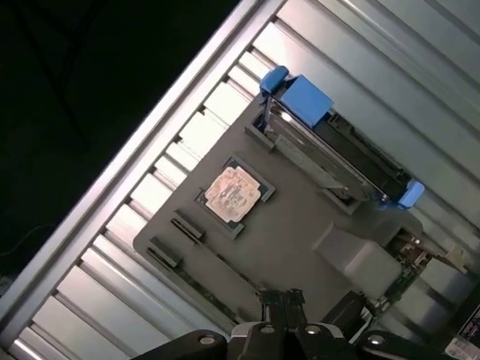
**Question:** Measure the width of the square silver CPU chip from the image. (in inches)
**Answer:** 1.7 inches.

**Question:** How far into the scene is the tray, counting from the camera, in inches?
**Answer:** 14.2 inches.

